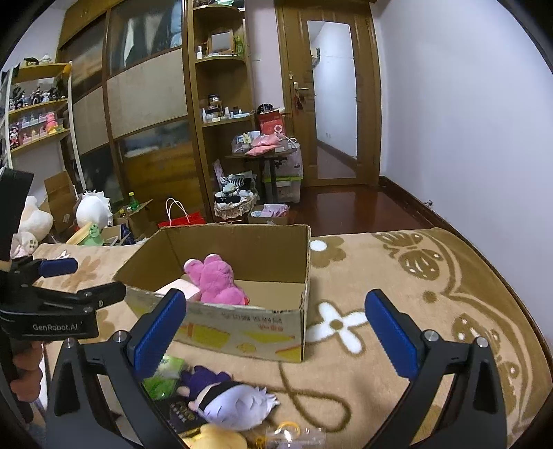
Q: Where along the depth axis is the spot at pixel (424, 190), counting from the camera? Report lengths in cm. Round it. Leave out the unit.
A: 130
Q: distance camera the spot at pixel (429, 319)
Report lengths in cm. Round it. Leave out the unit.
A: 22
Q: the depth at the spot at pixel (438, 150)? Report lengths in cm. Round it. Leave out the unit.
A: 104
